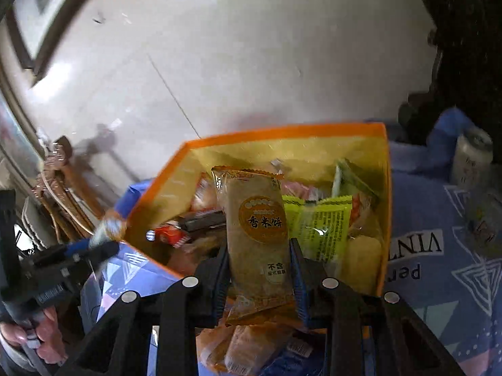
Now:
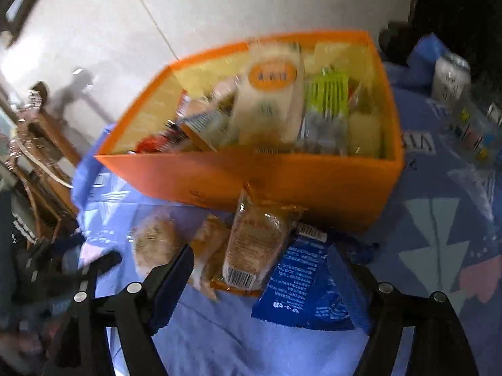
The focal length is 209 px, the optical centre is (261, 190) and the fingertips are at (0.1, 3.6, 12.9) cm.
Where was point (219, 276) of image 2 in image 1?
[222, 364]
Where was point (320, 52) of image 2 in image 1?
[334, 146]
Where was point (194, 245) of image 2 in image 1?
[203, 336]
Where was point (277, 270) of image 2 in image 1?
[267, 369]
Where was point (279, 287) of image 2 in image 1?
out of view
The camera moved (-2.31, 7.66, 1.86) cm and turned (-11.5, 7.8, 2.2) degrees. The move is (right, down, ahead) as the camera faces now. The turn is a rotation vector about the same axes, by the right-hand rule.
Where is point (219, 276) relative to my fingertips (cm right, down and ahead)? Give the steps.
Same point in image 1: (222, 364)
Lens distortion: too large to triangulate
Estimated depth ~ 18.1 cm
Right of the camera ~ -3.9 cm
Down from the camera ~ 8.0 cm
From the fingertips = (right, down, depth) - fingertips = (-3.9, 8.0, 18.1) - (0.1, 3.6, 12.9) = (-4.0, 4.4, 5.2) cm
Would closing now pinch that exact spot? no
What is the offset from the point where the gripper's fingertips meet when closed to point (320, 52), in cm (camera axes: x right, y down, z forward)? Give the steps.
Same point in image 1: (334, 146)
Lens distortion: too large to triangulate
Estimated depth ~ 23.0 cm
Right of the camera ~ 8.1 cm
Down from the camera ~ -18.8 cm
From the fingertips = (right, down, depth) - fingertips = (8.1, -18.8, 23.0) - (0.1, 3.6, 12.9) = (8.0, -22.4, 10.1) cm
Would closing now pinch that exact spot? no
